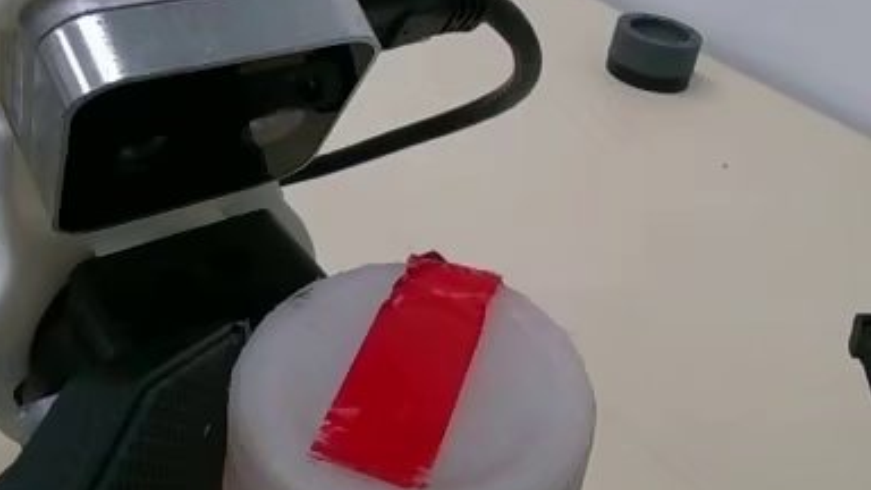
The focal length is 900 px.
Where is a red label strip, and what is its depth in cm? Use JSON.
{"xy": [389, 420], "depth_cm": 9.6}
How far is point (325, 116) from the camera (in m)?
0.138
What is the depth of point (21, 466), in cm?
6.8
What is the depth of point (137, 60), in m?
0.101
